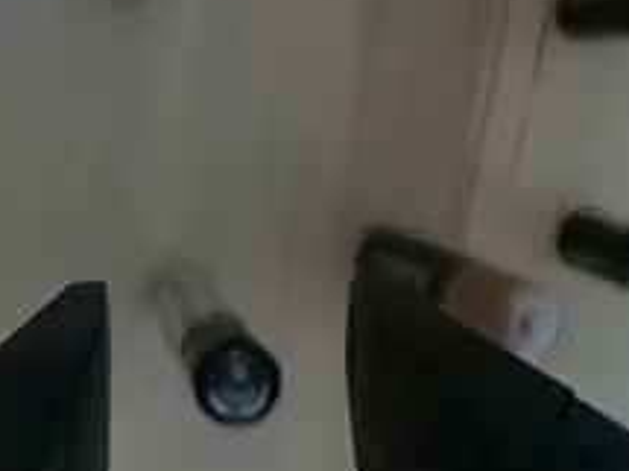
The camera's distance to the point at (463,176) comes out to 6.2in.
The camera's distance to the point at (215,95) comes out to 5.7in.
The camera's distance to the point at (21,367) comes out to 3.1in.
The camera's distance to the point at (291,270) comes out to 6.0in.
The camera's distance to the point at (411,308) comes out to 4.0in.
The camera's distance to the point at (577,255) comes out to 6.4in.
Relative to the camera, the point at (179,95) sits at a depth of 5.6in.
